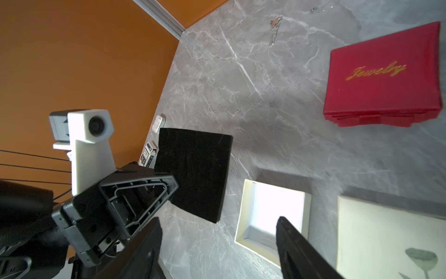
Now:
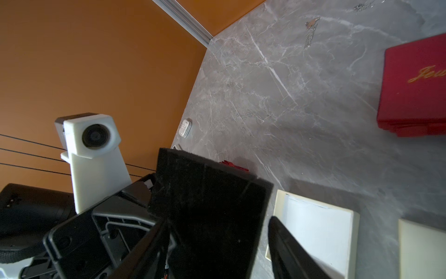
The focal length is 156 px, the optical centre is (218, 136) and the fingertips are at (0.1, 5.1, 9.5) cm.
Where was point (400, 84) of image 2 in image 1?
[340, 81]
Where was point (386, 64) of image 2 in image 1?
[331, 63]
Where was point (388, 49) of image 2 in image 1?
[333, 50]
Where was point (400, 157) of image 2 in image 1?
[341, 144]
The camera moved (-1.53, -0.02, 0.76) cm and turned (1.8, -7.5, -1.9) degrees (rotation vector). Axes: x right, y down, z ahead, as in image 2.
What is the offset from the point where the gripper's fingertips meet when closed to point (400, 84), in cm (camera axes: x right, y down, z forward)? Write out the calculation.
Same point in image 1: (340, 81)
Lens distortion: small
With the camera's turn undone = (340, 81) rotated by (-1.8, 7.5, 1.9) degrees = (377, 85)
Disparity in x = 377 - 400 = -23 px
Pixels from centre = 377 - 218 = 159 px
Depth = (focal length * move right - pixels from centre * move ahead) / disparity = (156 * (-1.53) - 159 * 0.76) / (-23) = (-238.68 - 120.84) / (-23) = -359.52 / (-23) = 15.6 cm
Right of the camera ≈ 18.3 cm
Down from the camera ≈ -4.9 cm
Offset = (right, down, depth) - fingertips = (18.3, -4.9, 15.6) - (0.1, 5.1, 9.5) = (18.2, -10.0, 6.1) cm
Between the fingers? no
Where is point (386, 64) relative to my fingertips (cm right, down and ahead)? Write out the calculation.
Same point in image 1: (331, 63)
Lens distortion: small
With the camera's turn undone = (331, 63) rotated by (-1.8, 7.5, 1.9) degrees = (366, 65)
Disparity in x = 366 - 386 = -20 px
Pixels from centre = 366 - 218 = 148 px
Depth = (focal length * move right - pixels from centre * move ahead) / disparity = (156 * (-1.53) - 148 * 0.76) / (-20) = (-238.68 - 112.48) / (-20) = -351.16 / (-20) = 17.6 cm
Right of the camera ≈ 19.1 cm
Down from the camera ≈ -7.6 cm
Offset = (right, down, depth) - fingertips = (19.1, -7.6, 17.6) - (0.1, 5.1, 9.5) = (19.0, -12.7, 8.1) cm
Between the fingers? no
